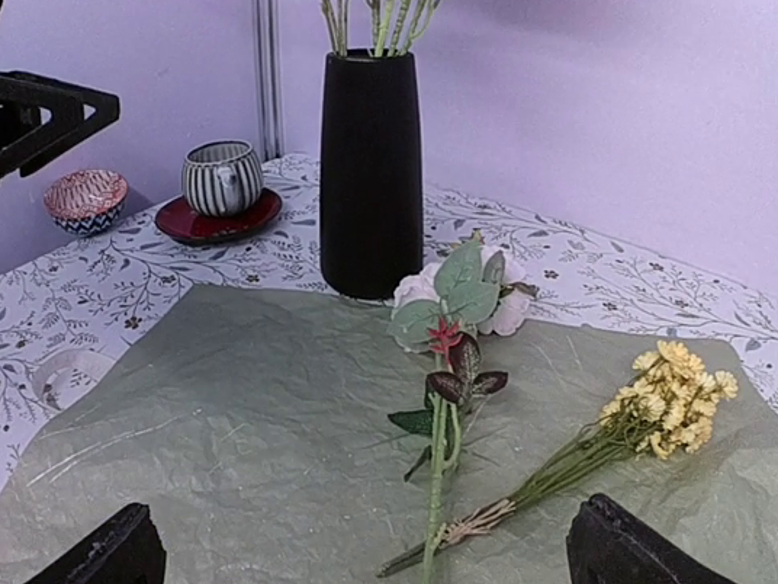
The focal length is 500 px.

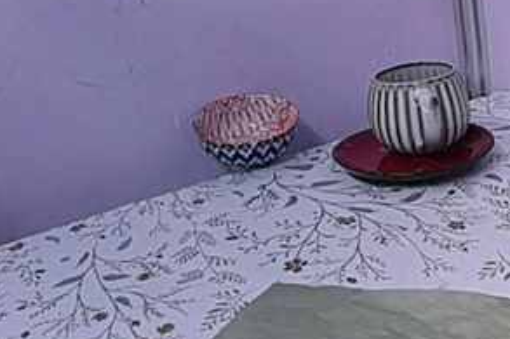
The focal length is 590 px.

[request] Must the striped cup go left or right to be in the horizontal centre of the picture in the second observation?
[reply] left
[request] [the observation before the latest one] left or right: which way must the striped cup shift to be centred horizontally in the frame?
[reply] right
